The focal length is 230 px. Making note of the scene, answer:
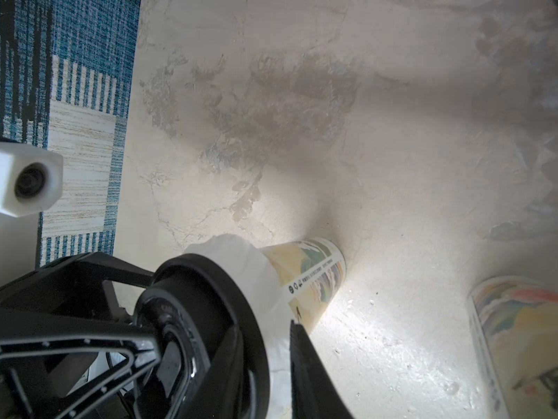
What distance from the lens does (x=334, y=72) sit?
0.249 meters

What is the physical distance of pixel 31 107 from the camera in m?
0.381

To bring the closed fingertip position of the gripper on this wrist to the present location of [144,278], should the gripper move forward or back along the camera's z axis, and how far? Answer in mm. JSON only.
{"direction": "forward", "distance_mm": 65}

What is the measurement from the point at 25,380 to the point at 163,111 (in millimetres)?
378

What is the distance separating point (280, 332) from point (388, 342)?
183mm

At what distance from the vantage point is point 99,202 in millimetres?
518

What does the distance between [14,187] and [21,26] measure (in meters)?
0.444

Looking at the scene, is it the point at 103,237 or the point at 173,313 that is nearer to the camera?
the point at 173,313

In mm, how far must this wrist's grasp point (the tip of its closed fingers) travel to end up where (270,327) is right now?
9

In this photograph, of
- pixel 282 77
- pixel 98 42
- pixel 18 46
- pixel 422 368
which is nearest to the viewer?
pixel 422 368

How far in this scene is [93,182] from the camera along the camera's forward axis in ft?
1.628

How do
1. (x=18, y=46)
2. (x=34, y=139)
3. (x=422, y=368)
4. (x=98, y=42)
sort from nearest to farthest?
1. (x=422, y=368)
2. (x=18, y=46)
3. (x=34, y=139)
4. (x=98, y=42)

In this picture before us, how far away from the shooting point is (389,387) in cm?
24.1

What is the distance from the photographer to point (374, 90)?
232mm

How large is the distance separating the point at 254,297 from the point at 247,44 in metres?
0.307

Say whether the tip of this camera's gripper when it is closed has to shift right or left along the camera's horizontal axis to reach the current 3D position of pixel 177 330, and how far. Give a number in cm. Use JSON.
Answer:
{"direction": "left", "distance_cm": 4.3}

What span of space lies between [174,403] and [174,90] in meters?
0.398

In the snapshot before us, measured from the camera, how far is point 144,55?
1.349 ft

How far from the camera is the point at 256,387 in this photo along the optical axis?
0.095m

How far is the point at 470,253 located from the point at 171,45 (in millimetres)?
471

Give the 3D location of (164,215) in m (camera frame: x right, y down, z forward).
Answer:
(-0.205, 0.009, 0.408)

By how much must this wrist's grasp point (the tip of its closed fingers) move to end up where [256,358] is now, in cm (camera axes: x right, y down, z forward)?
(-0.5, 0.7, 0.1)

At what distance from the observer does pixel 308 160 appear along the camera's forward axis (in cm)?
26.9

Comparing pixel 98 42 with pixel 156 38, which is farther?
pixel 98 42

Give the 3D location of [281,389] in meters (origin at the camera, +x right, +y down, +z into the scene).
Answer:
(0.001, 0.073, 0.103)

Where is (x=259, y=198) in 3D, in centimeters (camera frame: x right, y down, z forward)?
(-2.6, -1.4, 30.5)

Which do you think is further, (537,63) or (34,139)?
(34,139)
